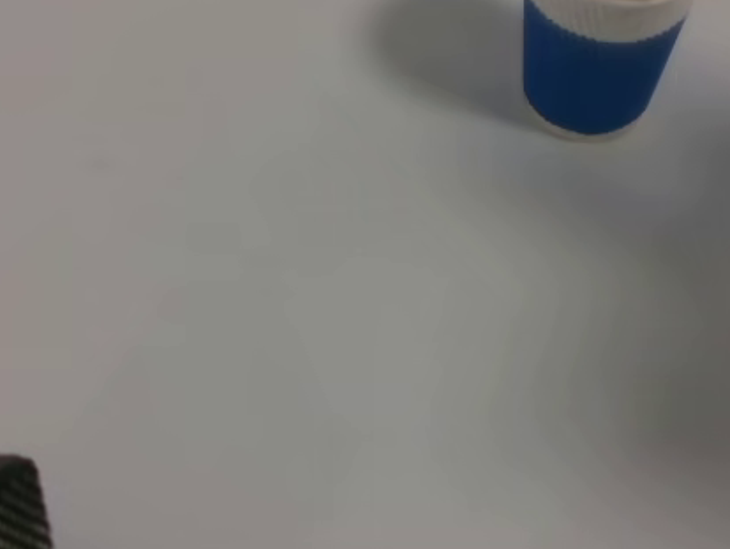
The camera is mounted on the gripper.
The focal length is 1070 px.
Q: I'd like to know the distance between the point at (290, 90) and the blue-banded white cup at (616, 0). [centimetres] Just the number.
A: 14.6
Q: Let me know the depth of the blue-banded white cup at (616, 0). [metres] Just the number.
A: 0.345
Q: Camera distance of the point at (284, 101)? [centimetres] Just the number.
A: 43.5
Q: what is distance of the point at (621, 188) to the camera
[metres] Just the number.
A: 0.408
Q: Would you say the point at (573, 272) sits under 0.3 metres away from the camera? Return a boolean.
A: False
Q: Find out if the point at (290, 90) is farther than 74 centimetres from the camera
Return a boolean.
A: False
